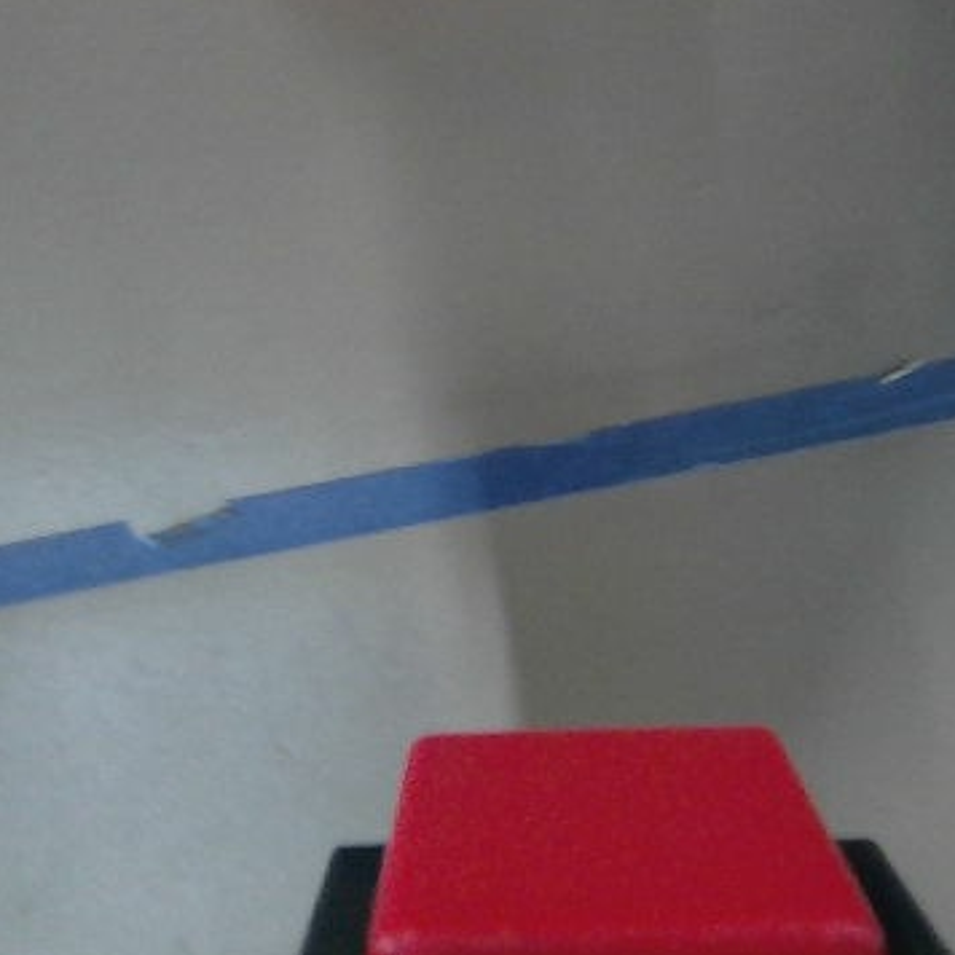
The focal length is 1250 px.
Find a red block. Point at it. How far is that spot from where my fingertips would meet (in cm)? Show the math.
Where the fingertips would meet: pixel (601, 908), depth: about 16.0 cm
Red block: pixel (621, 916), depth: about 12.0 cm
Forward = object depth - fingertip depth = 12.0 - 16.0 = -4.0 cm
Right of the fingertips: about -0.1 cm
Down from the fingertips: about -1.4 cm
Total distance = sqrt(forward^2 + right^2 + down^2) = sqrt((-4.0)^2 + (-0.1)^2 + (-1.4)^2) = 4.2 cm
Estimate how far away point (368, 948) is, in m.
0.120
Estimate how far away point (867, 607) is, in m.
0.209
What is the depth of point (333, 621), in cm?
20.3
